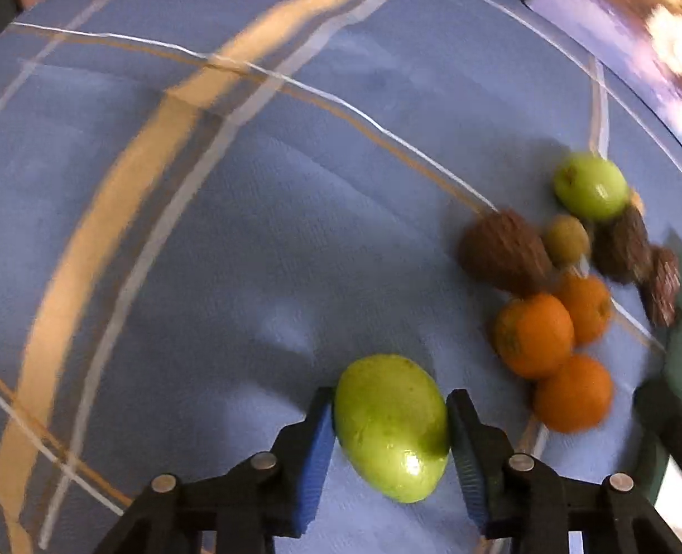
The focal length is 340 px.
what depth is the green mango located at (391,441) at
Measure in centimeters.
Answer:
8.7 centimeters.
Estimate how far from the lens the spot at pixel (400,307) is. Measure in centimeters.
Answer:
13.8 centimeters.
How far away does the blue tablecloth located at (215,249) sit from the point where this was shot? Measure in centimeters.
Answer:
13.4 centimeters.
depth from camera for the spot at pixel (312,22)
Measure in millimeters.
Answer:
177 millimeters.
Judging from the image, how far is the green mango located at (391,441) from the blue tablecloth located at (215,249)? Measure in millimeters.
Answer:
99 millimeters.
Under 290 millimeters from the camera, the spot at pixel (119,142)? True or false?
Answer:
True.
